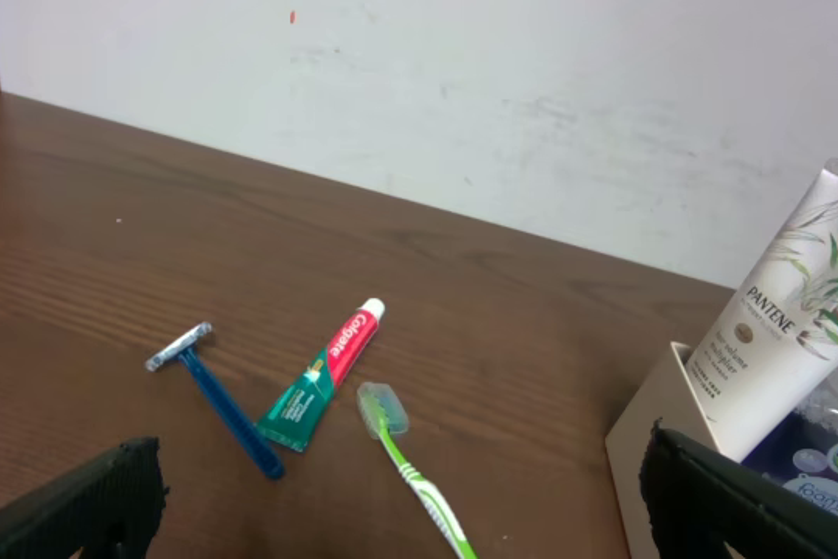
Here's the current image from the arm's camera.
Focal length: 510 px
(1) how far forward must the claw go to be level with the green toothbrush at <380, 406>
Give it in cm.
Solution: 18.2
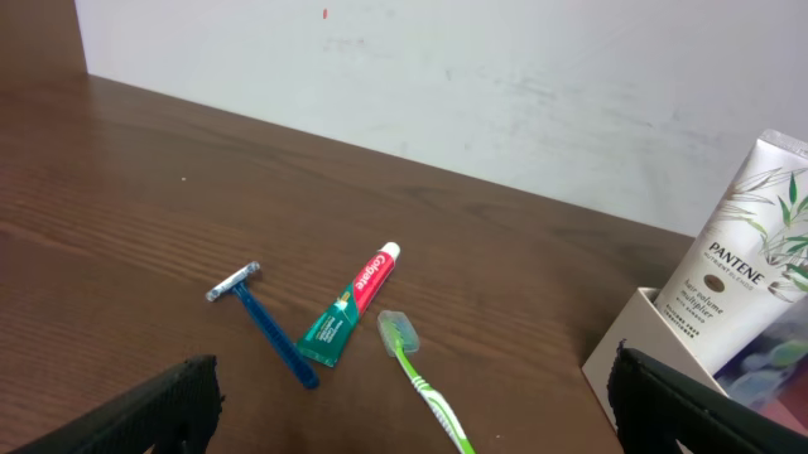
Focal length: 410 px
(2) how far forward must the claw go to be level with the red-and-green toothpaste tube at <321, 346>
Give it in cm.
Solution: 15.3
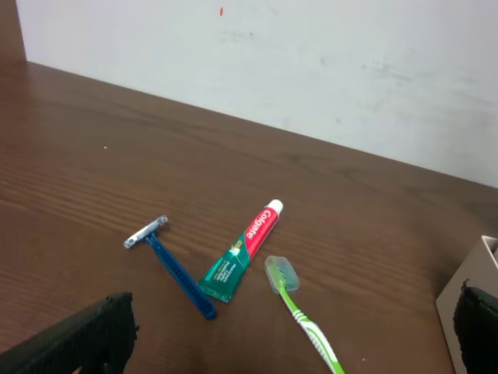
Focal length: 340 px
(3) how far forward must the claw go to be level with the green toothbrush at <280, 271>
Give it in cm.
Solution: 17.9
